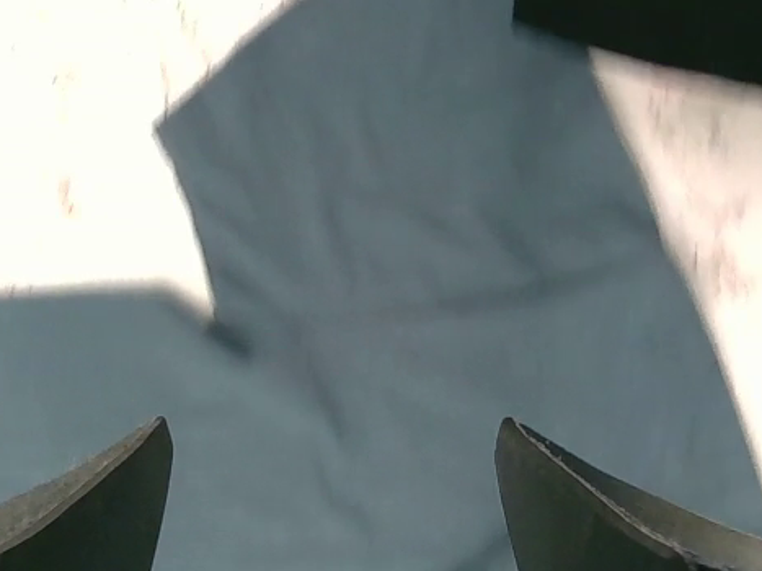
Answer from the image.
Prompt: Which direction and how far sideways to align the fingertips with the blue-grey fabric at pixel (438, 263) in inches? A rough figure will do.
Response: 2 in right

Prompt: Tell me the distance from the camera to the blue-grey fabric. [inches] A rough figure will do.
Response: 12 in

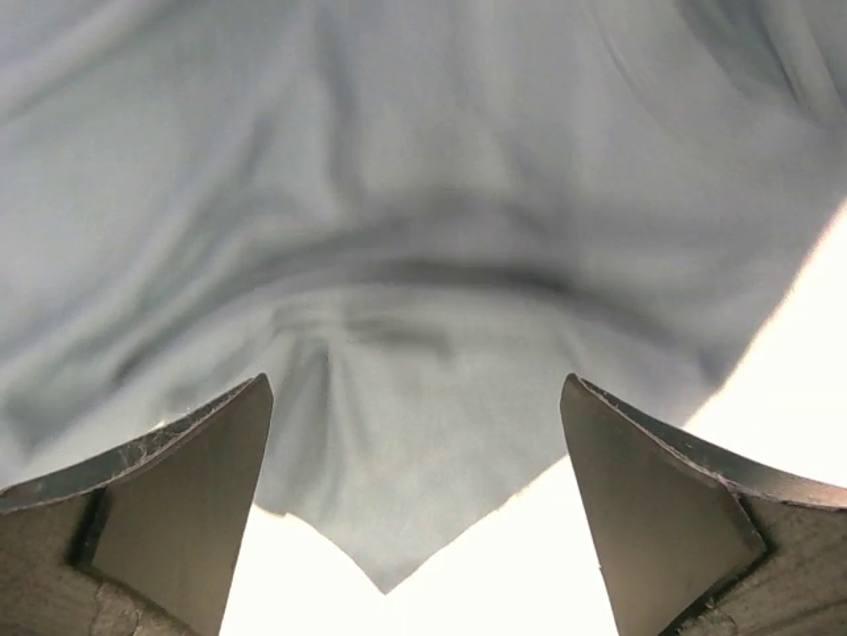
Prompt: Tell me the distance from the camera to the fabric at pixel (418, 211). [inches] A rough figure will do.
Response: 8 in

